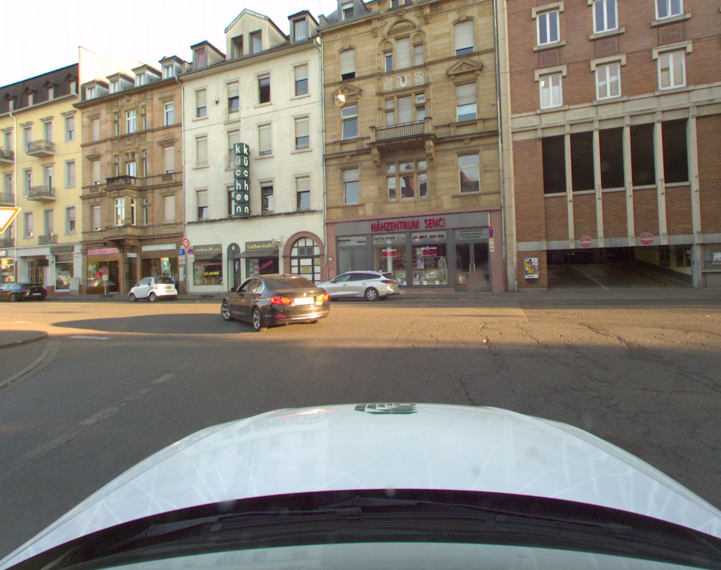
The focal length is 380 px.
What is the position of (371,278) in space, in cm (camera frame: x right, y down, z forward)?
(58, -33, 1809)

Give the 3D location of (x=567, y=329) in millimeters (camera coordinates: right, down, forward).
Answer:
(4371, 920, 7756)

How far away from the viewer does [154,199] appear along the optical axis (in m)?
29.4

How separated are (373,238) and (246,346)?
608 inches

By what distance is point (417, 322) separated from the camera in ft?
31.6

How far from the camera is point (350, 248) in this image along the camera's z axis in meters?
23.2

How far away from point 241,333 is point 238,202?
17449 mm

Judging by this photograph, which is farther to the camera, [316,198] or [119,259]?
[119,259]

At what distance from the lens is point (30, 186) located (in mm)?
36599

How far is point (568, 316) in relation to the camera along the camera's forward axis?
9708 millimetres

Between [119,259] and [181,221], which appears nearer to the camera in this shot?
[181,221]

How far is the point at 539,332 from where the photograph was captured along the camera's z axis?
7.50m

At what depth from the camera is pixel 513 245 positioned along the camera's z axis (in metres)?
19.4

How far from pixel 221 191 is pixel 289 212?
6.00 m

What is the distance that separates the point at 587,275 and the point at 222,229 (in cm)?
2442

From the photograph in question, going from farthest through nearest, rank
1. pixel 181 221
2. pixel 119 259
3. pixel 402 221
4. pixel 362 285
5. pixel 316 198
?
pixel 119 259, pixel 181 221, pixel 316 198, pixel 402 221, pixel 362 285

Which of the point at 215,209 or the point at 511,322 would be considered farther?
the point at 215,209

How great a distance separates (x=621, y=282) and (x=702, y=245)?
13.1ft

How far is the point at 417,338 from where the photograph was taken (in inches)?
301

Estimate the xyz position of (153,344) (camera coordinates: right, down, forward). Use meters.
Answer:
(-4.65, 1.30, 8.88)

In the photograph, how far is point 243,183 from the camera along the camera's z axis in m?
24.9

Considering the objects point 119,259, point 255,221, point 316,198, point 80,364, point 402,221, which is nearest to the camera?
point 80,364

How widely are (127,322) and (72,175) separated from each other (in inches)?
1121
